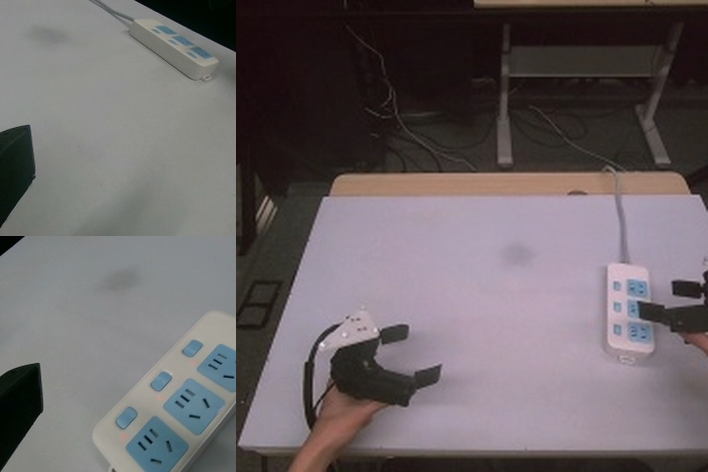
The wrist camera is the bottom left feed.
- Pixel 215,327 vs the power strip at pixel 189,398: is the first one farther from the camera?
- Yep.
- What distance is pixel 187,431 from the camera at? Measure in cm.
- That's 15.1 cm.
- From the camera, how far is pixel 194,404? Measure in cm.
- Roughly 15.9 cm from the viewpoint.
- From the camera, how far is pixel 140,419? Measure in cm.
- Estimated at 16.7 cm.
- Give the 3D distance separating the power strip at pixel 189,398 and pixel 187,431. Measure in cm.
- Looks like 2.4 cm.
- What's the depth of pixel 183,319 in this frame? Measure in cm.
- Close to 24.4 cm.
- Of the two, pixel 204,422 and pixel 75,420, which is closest to the camera?
- The nearer one is pixel 204,422.
